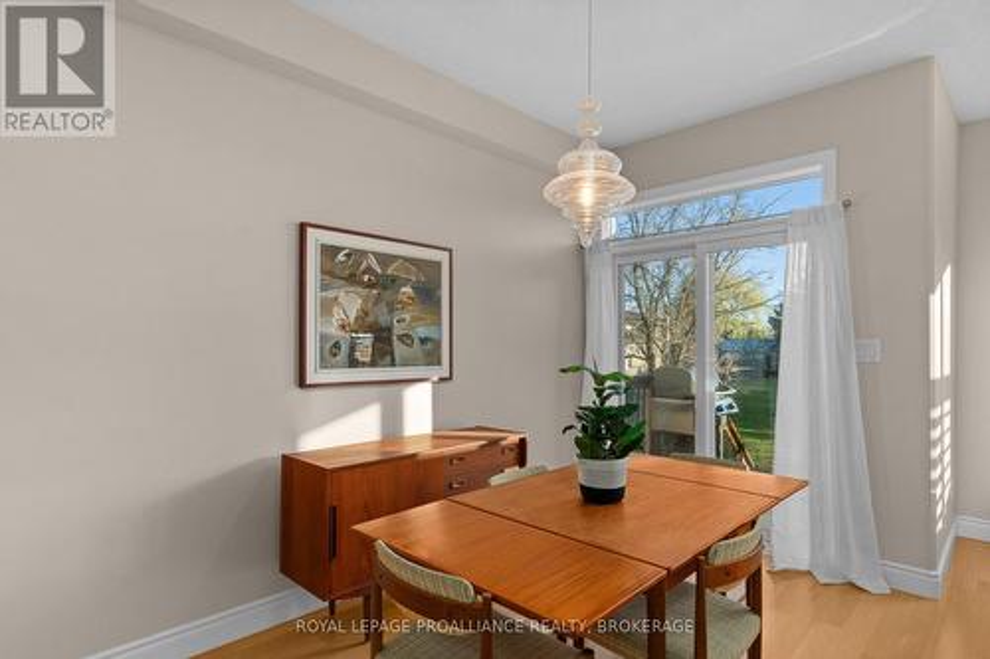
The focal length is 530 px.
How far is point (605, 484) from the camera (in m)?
1.947
